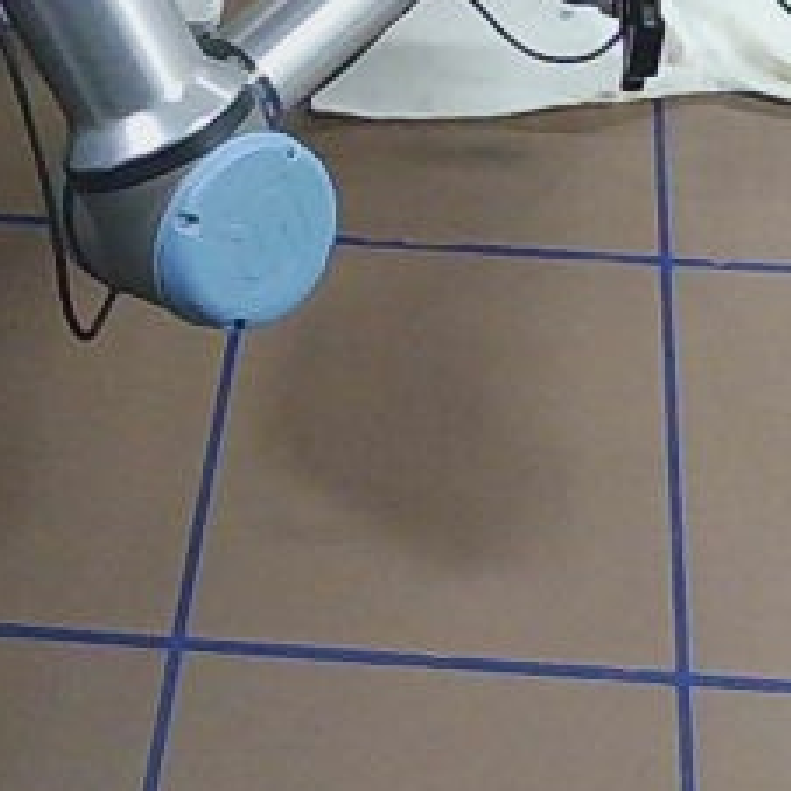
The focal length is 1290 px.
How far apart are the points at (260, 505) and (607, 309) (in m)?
0.368
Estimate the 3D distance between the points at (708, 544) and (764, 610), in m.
0.068
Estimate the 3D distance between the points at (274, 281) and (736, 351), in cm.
57.8
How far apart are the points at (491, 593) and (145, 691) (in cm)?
28.2
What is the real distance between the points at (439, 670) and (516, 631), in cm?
6.9
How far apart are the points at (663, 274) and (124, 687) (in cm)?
60.6
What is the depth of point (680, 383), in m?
1.161
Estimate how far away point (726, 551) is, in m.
1.068
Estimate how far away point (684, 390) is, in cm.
115.6
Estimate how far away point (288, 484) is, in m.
1.100
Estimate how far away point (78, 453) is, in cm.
111.9
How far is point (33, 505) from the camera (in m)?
1.088
